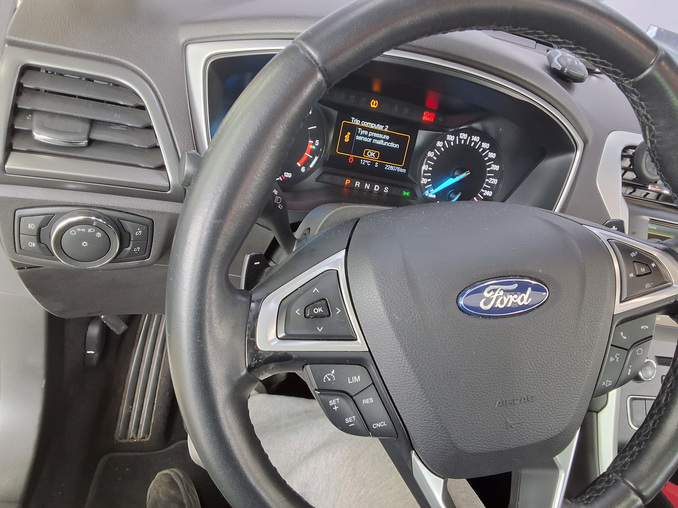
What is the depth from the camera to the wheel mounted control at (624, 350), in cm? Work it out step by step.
Edge pixels: (655, 314), (593, 397)
True span across the line of sight ≈ 6.9 cm
Span in pixels = √((655 − 593)² + (397 − 314)²) = 104 px
Focal length ≈ 550 px
Depth = focal length × true span / span in pixels = 550 × 6.9 / 104 = 36.5 cm
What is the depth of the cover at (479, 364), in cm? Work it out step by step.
Edge pixels: (477, 203), (477, 477)
True span across the line of sight ≈ 17.2 cm
Span in pixels = 477 − 203 = 274 px
Depth = focal length × true span / span in pixels = 550 × 17.2 / 274 = 34.5 cm
